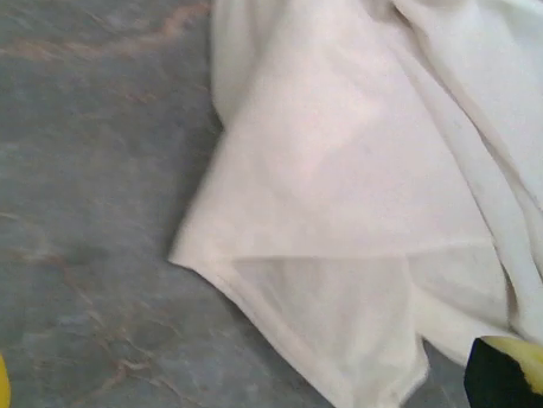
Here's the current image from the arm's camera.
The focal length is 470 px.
For this image, determine the depth of the surface at x=502, y=27. In m, please. Just the number.
0.255
i need the depth for the surface at x=138, y=291
In m, please. Just the number.
0.225
In this picture, how far from the camera is the surface at x=102, y=198? In m, please. Just the number.
0.224
distance camera the surface at x=234, y=234
In m, please. Just the number.
0.212
If I drew a straight line from the surface at x=234, y=234 to the surface at x=502, y=27, how long would it be? In m, please. Just the number.
0.181
quick check: the surface at x=262, y=407 or the surface at x=273, y=97 closer to cam?
surface at x=273, y=97
Estimate depth: the surface at x=155, y=311. In m, please. Just the number.
0.228
How far apart are the surface at x=262, y=407 and the surface at x=273, y=97 in real space, point to point? In m, please. Just the number.
0.156
